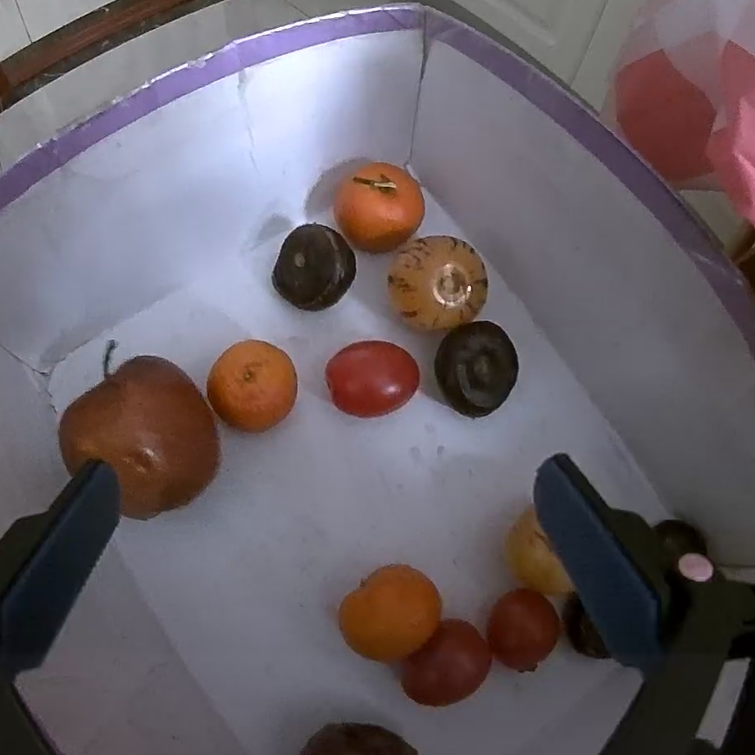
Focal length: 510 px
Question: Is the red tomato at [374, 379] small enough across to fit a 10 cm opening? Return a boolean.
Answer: True

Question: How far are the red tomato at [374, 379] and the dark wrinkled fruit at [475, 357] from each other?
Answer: Best guess: 4.6 cm.

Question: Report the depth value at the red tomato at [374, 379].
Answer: The depth is 21.0 cm.

